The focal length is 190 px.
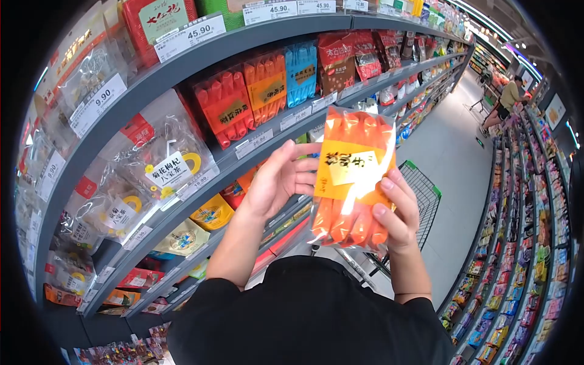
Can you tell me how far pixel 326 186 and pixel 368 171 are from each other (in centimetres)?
5.7

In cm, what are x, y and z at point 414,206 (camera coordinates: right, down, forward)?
(13.9, 1.4, 19.9)

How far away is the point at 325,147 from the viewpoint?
23.2 cm

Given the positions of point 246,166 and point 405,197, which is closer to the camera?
point 405,197

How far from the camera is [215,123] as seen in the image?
1.120ft

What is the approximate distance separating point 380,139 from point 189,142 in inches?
13.10

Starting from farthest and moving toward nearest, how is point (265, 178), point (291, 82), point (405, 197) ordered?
point (291, 82) → point (265, 178) → point (405, 197)

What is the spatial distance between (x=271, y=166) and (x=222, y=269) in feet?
0.825

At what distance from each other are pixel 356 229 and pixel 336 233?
0.94 inches

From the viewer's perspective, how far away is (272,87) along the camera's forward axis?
369 mm

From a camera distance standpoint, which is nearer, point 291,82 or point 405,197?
point 405,197

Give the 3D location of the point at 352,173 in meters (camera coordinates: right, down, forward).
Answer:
(0.063, -0.026, 0.222)

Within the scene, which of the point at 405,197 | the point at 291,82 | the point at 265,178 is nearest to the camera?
the point at 405,197

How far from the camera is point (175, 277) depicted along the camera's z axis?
20.62 inches

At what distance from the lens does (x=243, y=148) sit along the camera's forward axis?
390 mm

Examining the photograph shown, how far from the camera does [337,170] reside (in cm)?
22.5

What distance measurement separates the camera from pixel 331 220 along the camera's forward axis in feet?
0.717

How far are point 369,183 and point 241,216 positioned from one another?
0.206 meters

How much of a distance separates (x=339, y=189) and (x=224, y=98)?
28.6 cm

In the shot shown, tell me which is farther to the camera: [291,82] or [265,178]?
[291,82]

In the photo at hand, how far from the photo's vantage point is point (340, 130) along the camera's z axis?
0.237m

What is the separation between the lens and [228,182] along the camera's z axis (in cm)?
41.3

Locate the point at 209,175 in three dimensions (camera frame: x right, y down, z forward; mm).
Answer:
(-200, -42, 374)
